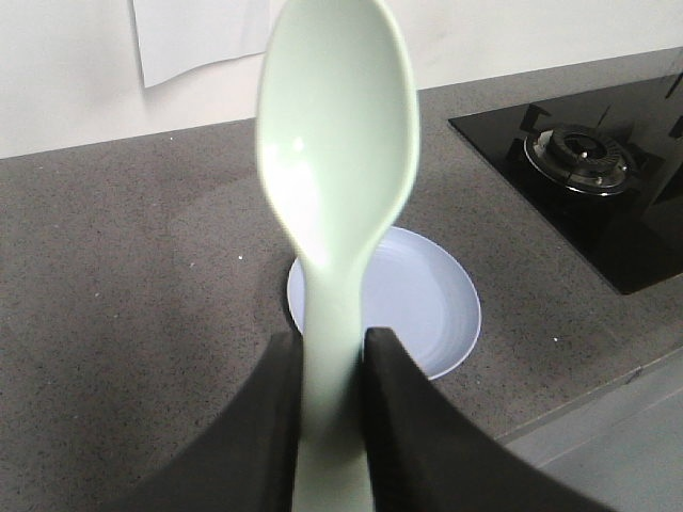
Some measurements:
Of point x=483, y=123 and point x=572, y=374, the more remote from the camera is point x=483, y=123.
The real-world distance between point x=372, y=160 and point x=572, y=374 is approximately 55.3 centimetres.
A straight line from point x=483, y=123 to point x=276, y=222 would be 43.5 centimetres long.
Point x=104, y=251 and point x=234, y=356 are 21.4 centimetres apart.
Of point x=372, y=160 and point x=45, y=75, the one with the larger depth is point x=45, y=75.
